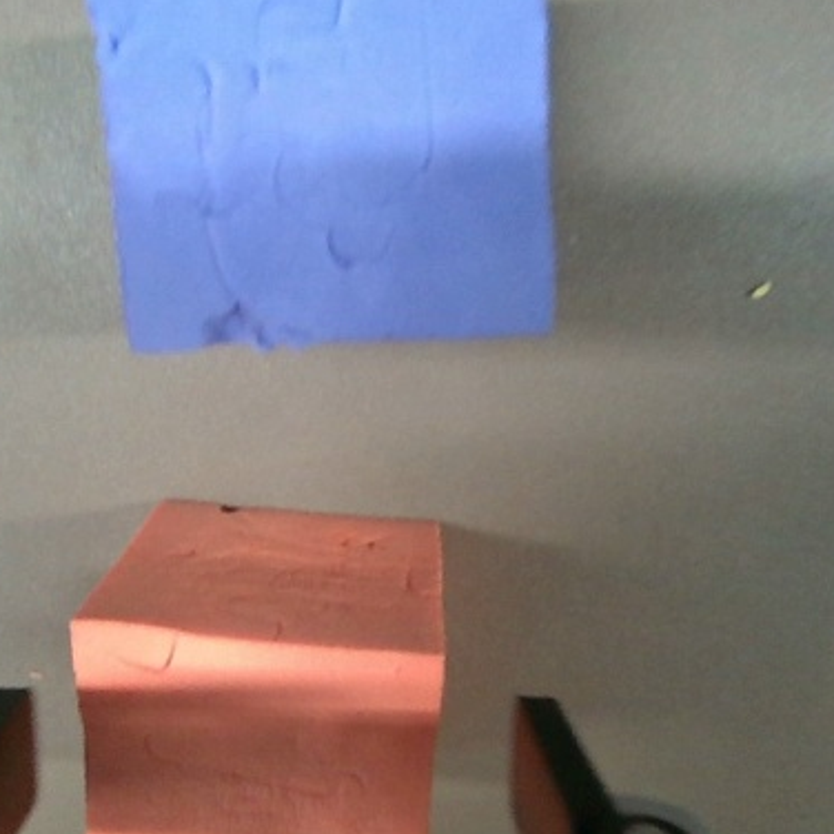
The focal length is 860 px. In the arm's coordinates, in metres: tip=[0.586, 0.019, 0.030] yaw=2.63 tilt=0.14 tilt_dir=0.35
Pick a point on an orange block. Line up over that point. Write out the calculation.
Orange block: pixel (258, 737)
Going straight down, the gripper lands at: (274, 749)
Gap right in the picture ~ 0.001 m
Gap up in the picture ~ 0.018 m
Picture right, in the arm's axes = (cos(yaw), sin(yaw)) = (cos(2.63), sin(2.63)) = (-0.872, 0.490)
Picture up, in the arm's axes = (-sin(yaw), cos(yaw)) = (-0.490, -0.872)
Move = gap right * picture right + gap up * picture up = 0.001 * (-0.872, 0.490) + 0.018 * (-0.490, -0.872) = (-0.010, -0.015) m
Goal = tip + move = (0.586, 0.019) + (-0.010, -0.015) = (0.576, 0.004) m
Length of the move = sqrt((-0.010)**2 + (-0.015)**2) = 0.018 m
Already lined up (within 0.02 m)? 0.018 < 0.02, so yes
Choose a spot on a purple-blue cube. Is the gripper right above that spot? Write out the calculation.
Purple-blue cube: pixel (324, 116)
Going straight down, the gripper lands at: (274, 749)
Gap right in the picture ~ 0.015 m
Gap up in the picture ~ 0.110 m
Picture right, in the arm's axes = (cos(yaw), sin(yaw)) = (cos(2.63), sin(2.63)) = (-0.872, 0.490)
Picture up, in the arm's axes = (-sin(yaw), cos(yaw)) = (-0.490, -0.872)
Move = gap right * picture right + gap up * picture up = 0.015 * (-0.872, 0.490) + 0.110 * (-0.490, -0.872) = (-0.067, -0.089) m
Goal = tip + move = (0.586, 0.019) + (-0.067, -0.089) = (0.519, -0.070) m
Length of the move = sqrt((-0.067)**2 + (-0.089)**2) = 0.111 m
Lined up (within 0.02 m)? 0.111 >= 0.02, so no
